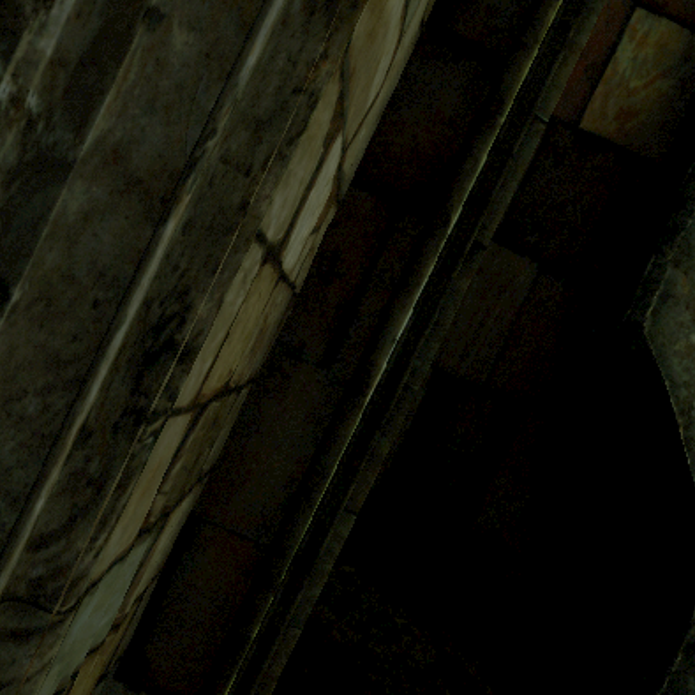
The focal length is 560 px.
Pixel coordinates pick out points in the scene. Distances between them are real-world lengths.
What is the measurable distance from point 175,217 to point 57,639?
2.25 ft

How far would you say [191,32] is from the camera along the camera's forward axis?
2.70 feet

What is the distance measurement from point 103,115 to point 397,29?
99cm

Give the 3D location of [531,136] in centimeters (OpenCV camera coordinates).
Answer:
(71, -81, 222)

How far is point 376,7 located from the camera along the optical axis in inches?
44.5

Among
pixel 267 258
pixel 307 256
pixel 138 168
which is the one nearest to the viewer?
pixel 138 168

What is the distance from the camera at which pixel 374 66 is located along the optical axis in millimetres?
1406

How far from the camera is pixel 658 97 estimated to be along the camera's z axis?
4.85 m

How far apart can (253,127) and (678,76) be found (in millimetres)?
5313

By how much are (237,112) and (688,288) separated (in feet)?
14.2

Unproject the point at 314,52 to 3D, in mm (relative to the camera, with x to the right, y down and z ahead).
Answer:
(-51, -452, 879)

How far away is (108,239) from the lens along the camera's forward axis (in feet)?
2.70

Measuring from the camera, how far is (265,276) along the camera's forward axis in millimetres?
1266

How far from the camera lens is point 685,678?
429cm

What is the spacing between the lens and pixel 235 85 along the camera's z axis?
83cm

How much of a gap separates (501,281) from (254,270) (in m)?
3.98

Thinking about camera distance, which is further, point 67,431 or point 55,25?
point 67,431

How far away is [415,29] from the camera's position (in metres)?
1.88

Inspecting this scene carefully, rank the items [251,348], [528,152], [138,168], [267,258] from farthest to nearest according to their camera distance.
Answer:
1. [528,152]
2. [251,348]
3. [267,258]
4. [138,168]

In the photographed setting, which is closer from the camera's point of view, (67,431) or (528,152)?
(67,431)

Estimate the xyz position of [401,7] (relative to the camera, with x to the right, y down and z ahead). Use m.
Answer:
(0.13, -0.81, 1.38)

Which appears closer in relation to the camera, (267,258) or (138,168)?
(138,168)

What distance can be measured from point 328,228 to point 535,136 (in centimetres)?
89
